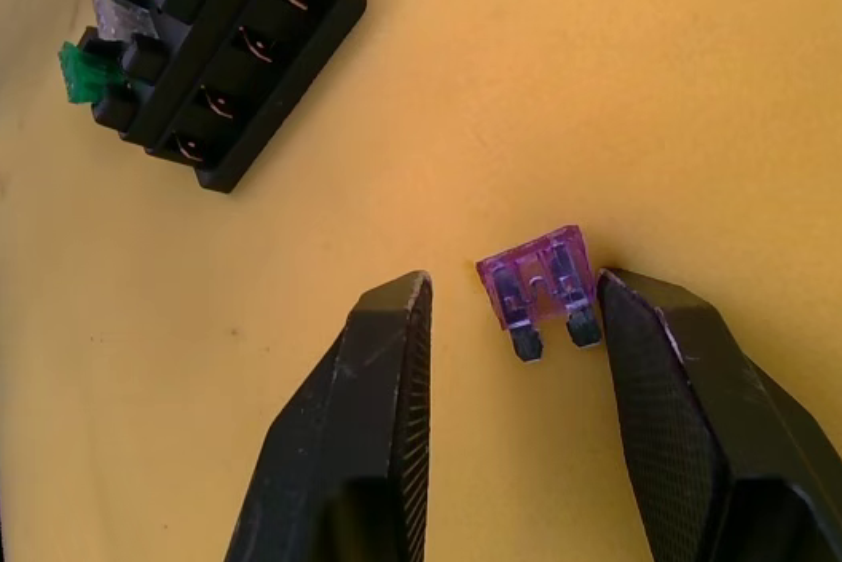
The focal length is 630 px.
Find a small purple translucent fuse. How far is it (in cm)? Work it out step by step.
Location: (541, 278)
Edges: (498, 318), (593, 279)
Size in the image = √((593 − 498)² + (318 − 279)²) = 103 px
Physical size ≈ 1.6 cm
Depth = focal length × physical size / size in the image = 630 × 1.6 / 103 = 9.8 cm
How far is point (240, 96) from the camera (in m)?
0.147
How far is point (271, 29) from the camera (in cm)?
13.7
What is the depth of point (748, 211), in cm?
8.4
